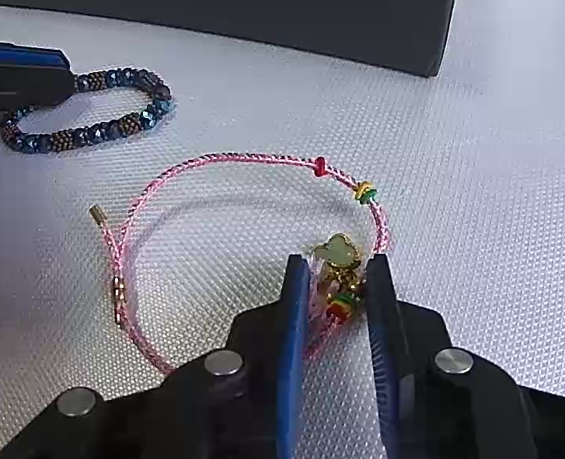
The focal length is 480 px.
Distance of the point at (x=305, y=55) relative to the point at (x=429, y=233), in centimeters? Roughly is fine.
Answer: Approximately 9 cm.
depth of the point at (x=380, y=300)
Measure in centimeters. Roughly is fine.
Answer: About 10 cm.
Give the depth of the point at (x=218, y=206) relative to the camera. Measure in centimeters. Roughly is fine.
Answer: That's 15 cm.
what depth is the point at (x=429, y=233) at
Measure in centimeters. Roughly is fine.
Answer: The point at (x=429, y=233) sits about 14 cm away.
